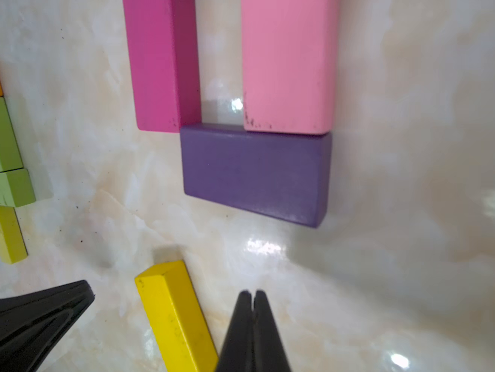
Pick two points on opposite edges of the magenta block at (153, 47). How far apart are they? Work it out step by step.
Physical size ~ 3.1 cm
Edge pixels: (128, 50), (197, 44)
Size in pixels = sqrt((197 - 128)**2 + (50 - 44)**2) = 69 px
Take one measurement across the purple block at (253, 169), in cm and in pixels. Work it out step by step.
Physical size ~ 2.8 cm
Edge pixels: (250, 211), (256, 131)
Size in pixels = sqrt((256 - 250)**2 + (211 - 131)**2) = 80 px
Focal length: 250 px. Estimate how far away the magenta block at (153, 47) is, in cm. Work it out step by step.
Distance = focal length * physical size / size in pixels = 250 * 3.1 / 69 = 11.2 cm
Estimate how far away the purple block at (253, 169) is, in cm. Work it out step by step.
Distance = focal length * physical size / size in pixels = 250 * 2.8 / 80 = 8.8 cm
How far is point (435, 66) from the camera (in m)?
0.072
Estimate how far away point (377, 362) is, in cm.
9.8
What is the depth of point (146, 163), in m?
0.145
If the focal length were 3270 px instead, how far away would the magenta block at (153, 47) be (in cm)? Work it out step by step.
Distance = focal length * physical size / size in pixels = 3270 * 3.1 / 69 = 146.9 cm
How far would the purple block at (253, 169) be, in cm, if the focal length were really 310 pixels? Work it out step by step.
Distance = focal length * physical size / size in pixels = 310 * 2.8 / 80 = 10.8 cm
